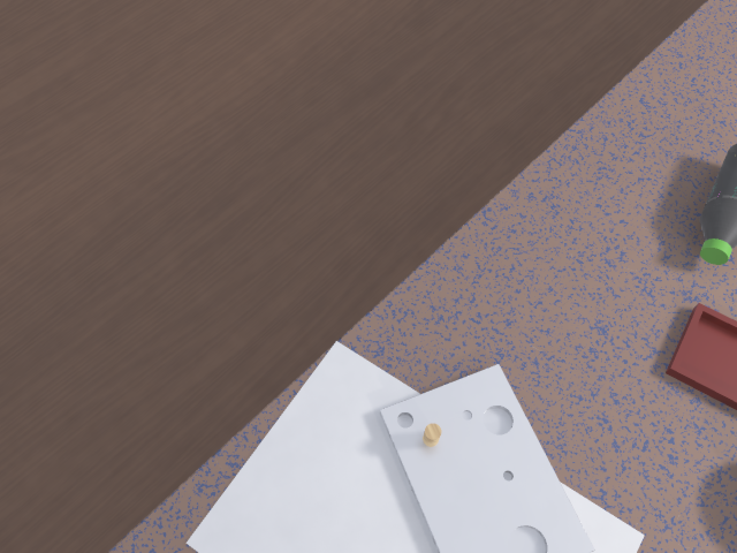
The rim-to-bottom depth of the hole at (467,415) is 0.3 cm.
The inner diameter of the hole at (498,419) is 3.1 cm.
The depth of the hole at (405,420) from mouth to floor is 0.9 cm.
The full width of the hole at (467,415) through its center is 1.0 cm.
